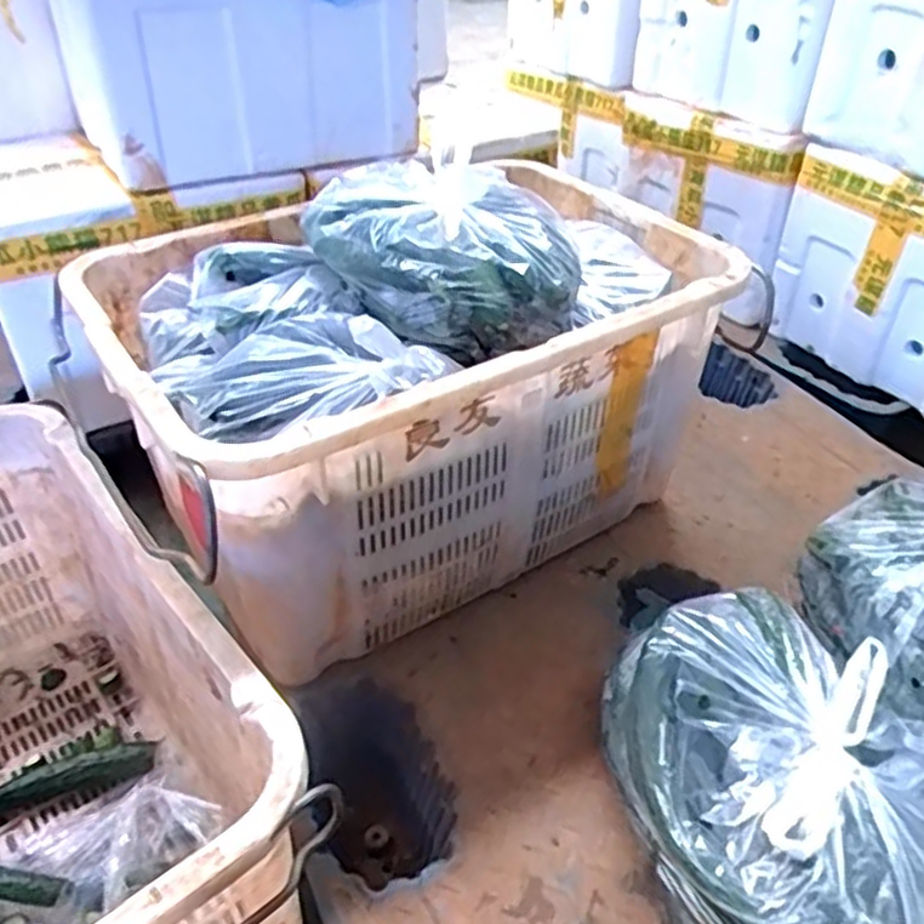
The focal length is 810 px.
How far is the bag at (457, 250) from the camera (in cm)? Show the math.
Endpoints: (313, 250), (576, 250)
Physical size ≈ 28.9 cm
Size in the image = 576 − 313 = 263 px
Distance = focal length × physical size ÷ size in the image = 810 × 28.9 ÷ 263 = 89.0 cm
